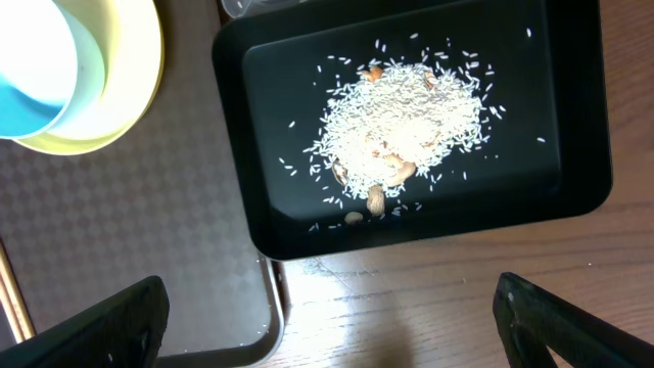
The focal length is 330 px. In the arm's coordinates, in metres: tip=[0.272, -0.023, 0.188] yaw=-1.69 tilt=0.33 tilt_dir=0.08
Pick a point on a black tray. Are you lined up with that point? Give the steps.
Black tray: at (546, 180)
Going straight down, the gripper lands at: (340, 199)
Error right in the image ≈ 0.173 m
Error up in the image ≈ 0.020 m
Image right, in the arm's axes = (cos(yaw), sin(yaw)) = (cos(-1.69), sin(-1.69)) = (-0.119, -0.993)
Image up, in the arm's axes = (-sin(yaw), cos(yaw)) = (0.993, -0.119)
Move = error right × image right + error up × image up = 0.173 × (-0.119, -0.993) + 0.020 × (0.993, -0.119) = (-0.001, -0.174) m
Goal = tip + move = (0.272, -0.023) + (-0.001, -0.174) = (0.271, -0.197) m
Distance to move = √((-0.001)² + (-0.174)²) = 0.174 m
Lined up (within 0.02 m)? 0.174 ≥ 0.02, so no
